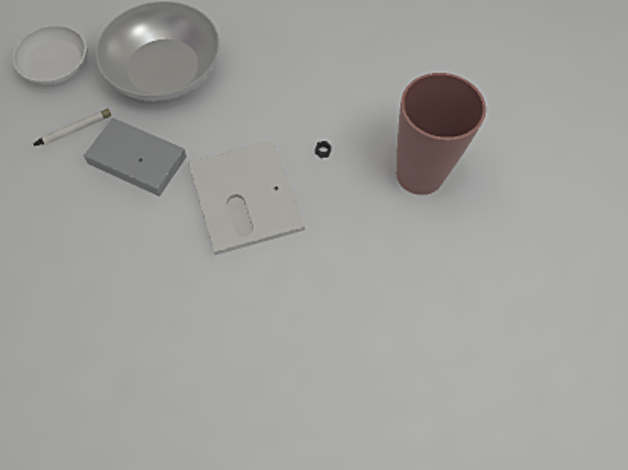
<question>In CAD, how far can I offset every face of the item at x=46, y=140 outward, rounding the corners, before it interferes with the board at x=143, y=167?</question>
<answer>Approximately 0.5 inches</answer>
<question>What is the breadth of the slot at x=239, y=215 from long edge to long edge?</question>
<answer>Approximately 0.7 inches</answer>
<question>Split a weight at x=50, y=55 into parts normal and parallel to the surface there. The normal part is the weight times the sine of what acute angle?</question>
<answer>Approximately 90 degrees</answer>
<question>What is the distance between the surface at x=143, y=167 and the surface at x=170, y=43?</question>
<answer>Approximately 7.3 inches</answer>
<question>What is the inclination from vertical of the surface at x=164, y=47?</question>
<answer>Approximately 90 degrees</answer>
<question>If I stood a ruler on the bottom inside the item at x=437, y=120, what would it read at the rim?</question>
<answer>Approximately 4.4 inches</answer>
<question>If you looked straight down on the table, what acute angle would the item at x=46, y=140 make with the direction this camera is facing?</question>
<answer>Approximately 56 degrees</answer>
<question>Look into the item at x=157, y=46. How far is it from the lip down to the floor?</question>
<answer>Approximately 1.3 inches</answer>
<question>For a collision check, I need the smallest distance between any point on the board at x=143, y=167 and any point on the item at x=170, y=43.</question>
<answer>Approximately 1.1 inches</answer>
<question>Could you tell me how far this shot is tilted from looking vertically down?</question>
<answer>Approximately 27 degrees</answer>
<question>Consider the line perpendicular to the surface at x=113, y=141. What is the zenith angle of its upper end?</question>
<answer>Approximately 0 degrees</answer>
